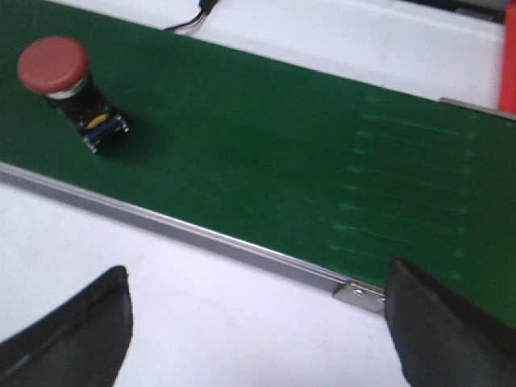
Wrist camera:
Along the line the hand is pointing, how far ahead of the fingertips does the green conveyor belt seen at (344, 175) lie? 16.2 cm
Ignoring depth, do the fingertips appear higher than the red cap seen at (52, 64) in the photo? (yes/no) no
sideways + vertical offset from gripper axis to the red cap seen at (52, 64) left 11.2 cm, up 5.6 cm
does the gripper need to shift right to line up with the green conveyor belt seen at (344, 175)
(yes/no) yes
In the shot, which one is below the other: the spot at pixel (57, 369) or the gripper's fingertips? the spot at pixel (57, 369)
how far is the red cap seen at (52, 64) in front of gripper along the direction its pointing 12.8 cm
